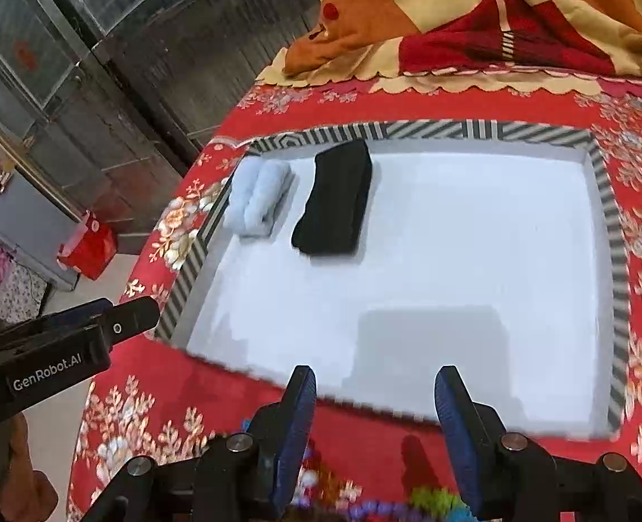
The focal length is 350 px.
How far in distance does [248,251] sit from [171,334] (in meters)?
0.103

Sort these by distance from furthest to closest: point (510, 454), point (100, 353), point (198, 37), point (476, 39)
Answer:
1. point (198, 37)
2. point (476, 39)
3. point (100, 353)
4. point (510, 454)

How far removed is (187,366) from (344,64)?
42.2cm

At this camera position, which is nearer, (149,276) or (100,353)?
(100,353)

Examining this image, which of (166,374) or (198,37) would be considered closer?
(166,374)

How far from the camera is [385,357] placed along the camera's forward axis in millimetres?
215

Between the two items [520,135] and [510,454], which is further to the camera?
[520,135]

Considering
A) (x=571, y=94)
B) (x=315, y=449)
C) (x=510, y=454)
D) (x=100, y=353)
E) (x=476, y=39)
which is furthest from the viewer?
(x=476, y=39)

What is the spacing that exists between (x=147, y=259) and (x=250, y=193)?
16.9 cm

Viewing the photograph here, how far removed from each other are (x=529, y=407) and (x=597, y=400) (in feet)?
0.141

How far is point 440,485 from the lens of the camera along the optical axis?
15.9 centimetres

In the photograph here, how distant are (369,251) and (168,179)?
1.298m

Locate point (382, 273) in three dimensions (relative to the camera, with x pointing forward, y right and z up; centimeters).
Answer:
(24.8, 4.4, -0.9)

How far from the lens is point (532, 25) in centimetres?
31.7

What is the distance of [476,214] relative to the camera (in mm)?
241

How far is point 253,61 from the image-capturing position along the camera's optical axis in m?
0.791

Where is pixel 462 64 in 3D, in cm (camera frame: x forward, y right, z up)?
(35.0, 16.2, 24.5)

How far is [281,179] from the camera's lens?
320 mm

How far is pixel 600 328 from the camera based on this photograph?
15.9 centimetres

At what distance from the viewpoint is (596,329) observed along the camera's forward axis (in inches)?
6.36

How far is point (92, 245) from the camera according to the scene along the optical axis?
2049mm

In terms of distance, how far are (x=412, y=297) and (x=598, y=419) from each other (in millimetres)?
146

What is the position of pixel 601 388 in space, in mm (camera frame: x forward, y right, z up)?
(138, 156, -71)
